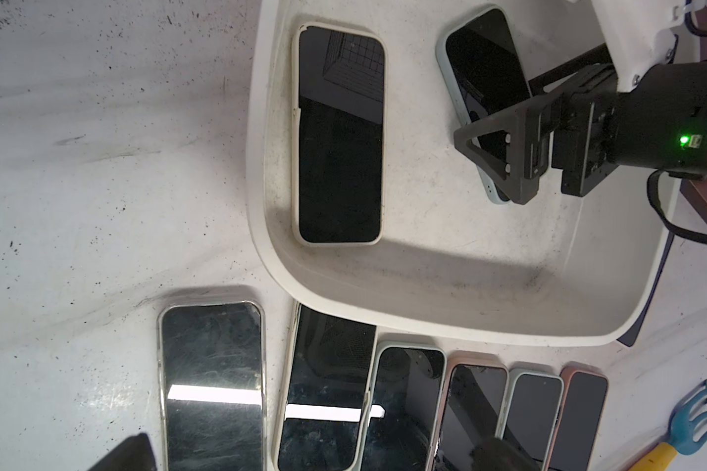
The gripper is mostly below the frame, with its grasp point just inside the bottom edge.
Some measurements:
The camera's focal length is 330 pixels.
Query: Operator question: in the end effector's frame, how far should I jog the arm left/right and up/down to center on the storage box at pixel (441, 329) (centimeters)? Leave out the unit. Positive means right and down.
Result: (8.1, 4.5)
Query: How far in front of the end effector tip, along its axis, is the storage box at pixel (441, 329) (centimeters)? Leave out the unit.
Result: 11.5
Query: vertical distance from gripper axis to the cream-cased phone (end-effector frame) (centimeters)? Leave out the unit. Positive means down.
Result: -5.8
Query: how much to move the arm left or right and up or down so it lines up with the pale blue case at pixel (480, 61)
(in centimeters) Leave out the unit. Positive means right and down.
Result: (14.2, -10.7)
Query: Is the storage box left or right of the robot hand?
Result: right
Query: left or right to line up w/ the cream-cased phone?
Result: right
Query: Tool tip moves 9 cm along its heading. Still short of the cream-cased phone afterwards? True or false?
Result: true
